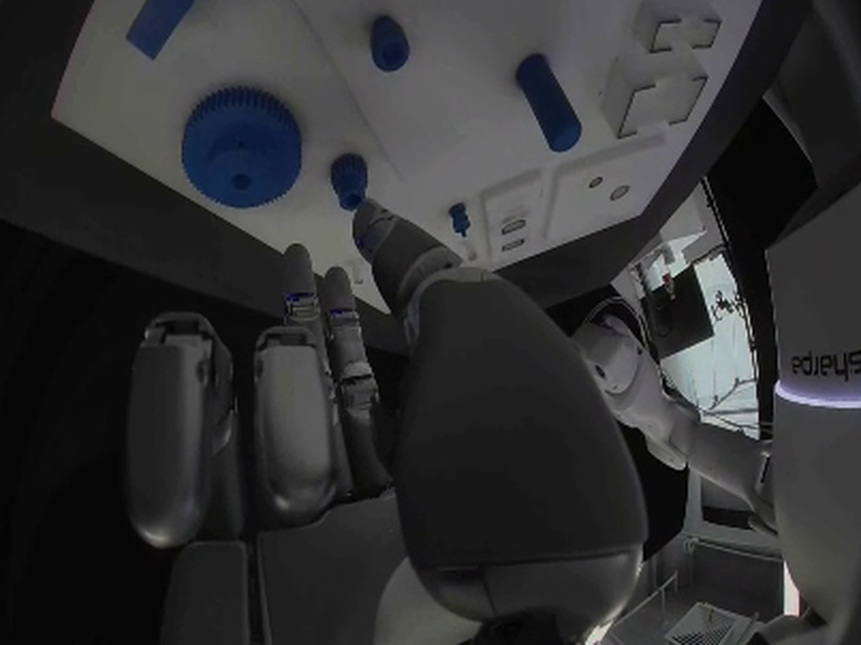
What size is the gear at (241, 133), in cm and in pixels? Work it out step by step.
Real size ~ 5.1 cm
Edge pixels: (241, 88), (241, 208)
Size in pixels = 208 - 88 = 120 px
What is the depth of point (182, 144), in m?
0.11
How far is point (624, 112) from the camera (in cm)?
12.9
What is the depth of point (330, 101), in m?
0.12
